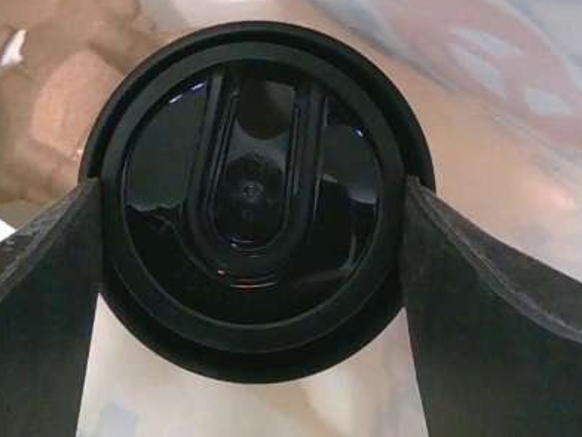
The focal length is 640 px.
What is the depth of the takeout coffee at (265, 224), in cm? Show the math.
True span: about 8.3 cm
Endpoints: (230, 24), (292, 377)
Span in the image = sqrt((292 - 230)^2 + (377 - 24)^2) = 358 px
Depth = focal length * true span / span in the image = 640 * 8.3 / 358 = 14.8 cm
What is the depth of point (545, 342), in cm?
7.1
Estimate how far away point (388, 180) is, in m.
0.148
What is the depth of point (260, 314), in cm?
14.8
